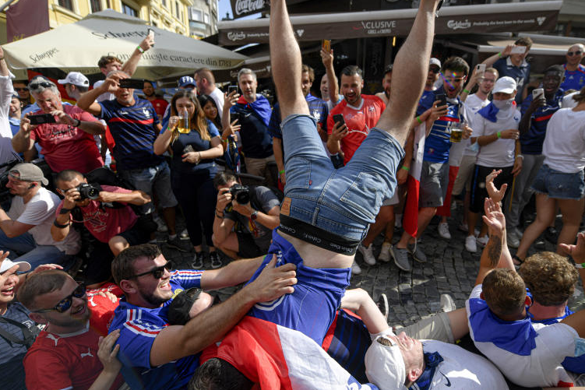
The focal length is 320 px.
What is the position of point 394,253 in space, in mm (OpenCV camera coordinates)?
(1223, 693, 3756)

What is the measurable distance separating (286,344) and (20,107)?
21.1 feet

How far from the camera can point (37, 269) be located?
7.78 feet

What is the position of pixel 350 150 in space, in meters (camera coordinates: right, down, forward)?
(0.68, -0.51, 3.68)

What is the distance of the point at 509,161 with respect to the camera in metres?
3.85

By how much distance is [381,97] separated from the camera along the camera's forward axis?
3.91 meters

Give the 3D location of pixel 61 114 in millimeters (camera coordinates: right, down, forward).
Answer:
(-2578, -914, 3803)

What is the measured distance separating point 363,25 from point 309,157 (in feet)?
16.7

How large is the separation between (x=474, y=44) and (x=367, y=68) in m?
3.56

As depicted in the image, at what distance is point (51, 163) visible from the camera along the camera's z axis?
4143 millimetres

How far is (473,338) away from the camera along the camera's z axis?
6.07ft

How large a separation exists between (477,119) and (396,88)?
2811mm

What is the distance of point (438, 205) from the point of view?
3844 mm

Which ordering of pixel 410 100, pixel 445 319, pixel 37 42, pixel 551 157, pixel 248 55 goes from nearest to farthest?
pixel 410 100, pixel 445 319, pixel 551 157, pixel 37 42, pixel 248 55

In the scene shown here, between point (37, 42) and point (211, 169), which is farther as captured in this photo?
point (37, 42)

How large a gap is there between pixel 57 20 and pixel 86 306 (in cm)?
1763

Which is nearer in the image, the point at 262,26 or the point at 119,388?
the point at 119,388

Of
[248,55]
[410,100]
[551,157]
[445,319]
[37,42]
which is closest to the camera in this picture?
[410,100]

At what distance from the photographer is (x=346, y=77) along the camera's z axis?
3563 mm

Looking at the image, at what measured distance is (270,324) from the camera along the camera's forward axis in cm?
153

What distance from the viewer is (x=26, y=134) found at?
396 centimetres

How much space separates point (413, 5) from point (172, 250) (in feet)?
32.3

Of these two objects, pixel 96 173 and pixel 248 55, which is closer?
pixel 96 173
